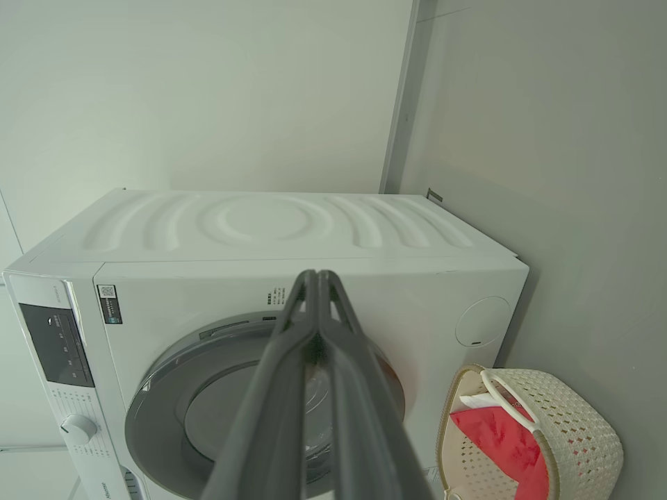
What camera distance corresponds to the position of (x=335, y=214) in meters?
0.592

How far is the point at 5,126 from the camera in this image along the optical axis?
63.7 cm

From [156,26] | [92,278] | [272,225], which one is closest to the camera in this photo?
[92,278]

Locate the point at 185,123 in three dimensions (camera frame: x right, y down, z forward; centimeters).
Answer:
(-32.8, -28.0, 72.5)

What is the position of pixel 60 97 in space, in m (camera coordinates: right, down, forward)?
(-0.564, -0.317, 0.644)

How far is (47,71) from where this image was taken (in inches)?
24.23

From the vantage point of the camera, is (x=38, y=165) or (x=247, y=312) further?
(x=38, y=165)

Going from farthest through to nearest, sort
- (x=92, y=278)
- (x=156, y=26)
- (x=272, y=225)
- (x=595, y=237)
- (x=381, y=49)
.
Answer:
(x=381, y=49)
(x=156, y=26)
(x=272, y=225)
(x=595, y=237)
(x=92, y=278)

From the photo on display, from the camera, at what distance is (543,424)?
0.393 meters

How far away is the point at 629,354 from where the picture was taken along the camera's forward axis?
1.292ft

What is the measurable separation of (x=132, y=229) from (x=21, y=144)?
1.562 ft

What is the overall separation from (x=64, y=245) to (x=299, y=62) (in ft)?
1.897

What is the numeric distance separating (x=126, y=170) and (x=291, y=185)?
1.274ft

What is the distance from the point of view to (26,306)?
0.343 m

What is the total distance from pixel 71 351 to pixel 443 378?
1.678 feet

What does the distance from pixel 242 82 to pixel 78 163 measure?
41.6 cm

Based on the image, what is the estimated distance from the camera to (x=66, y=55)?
24.19 inches

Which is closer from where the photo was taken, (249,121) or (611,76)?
(611,76)

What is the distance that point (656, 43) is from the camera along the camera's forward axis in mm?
349

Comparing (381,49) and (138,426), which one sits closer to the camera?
(138,426)

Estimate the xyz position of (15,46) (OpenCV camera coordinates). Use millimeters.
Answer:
(-614, -395, 581)

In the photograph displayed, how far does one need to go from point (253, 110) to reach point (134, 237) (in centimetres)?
43.2

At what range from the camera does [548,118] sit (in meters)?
0.481
